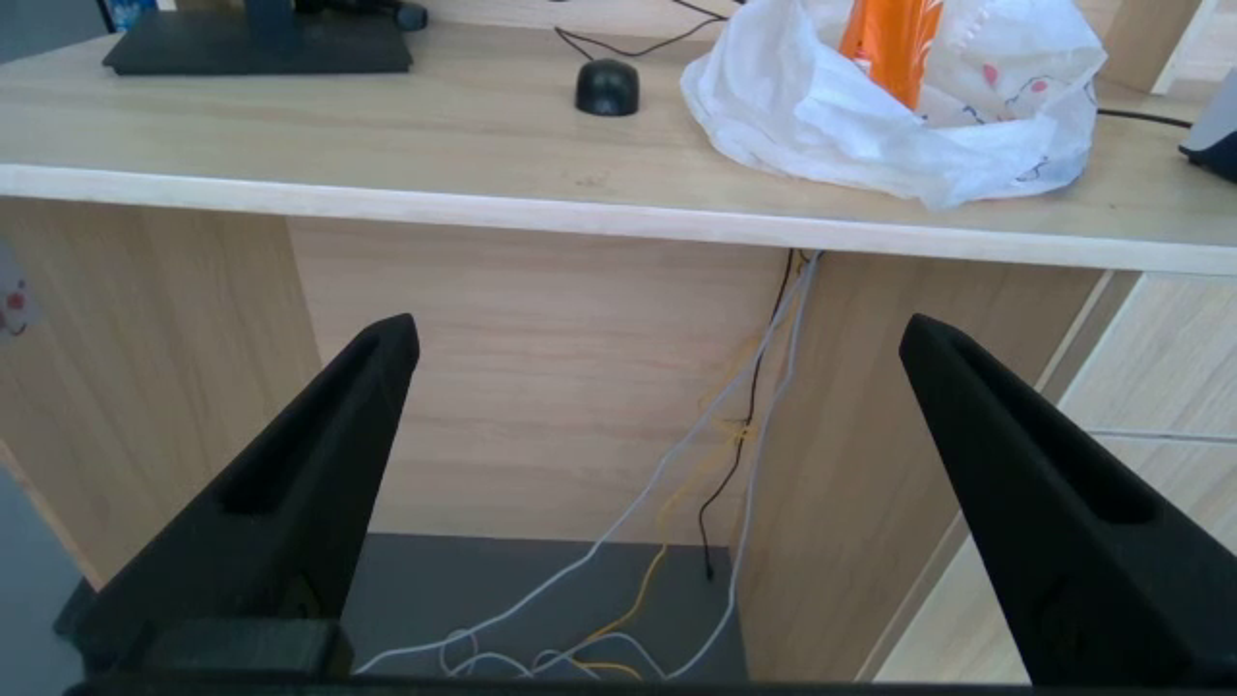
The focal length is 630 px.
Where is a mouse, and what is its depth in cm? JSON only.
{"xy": [607, 86], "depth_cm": 48.7}
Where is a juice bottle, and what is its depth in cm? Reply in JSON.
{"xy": [890, 39], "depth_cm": 44.4}
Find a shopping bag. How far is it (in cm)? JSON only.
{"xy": [909, 116], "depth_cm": 31.7}
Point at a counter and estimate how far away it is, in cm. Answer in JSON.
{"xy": [387, 184], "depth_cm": 37.6}
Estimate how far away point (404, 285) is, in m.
0.918
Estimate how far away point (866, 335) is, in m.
0.719
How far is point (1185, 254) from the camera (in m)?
0.383
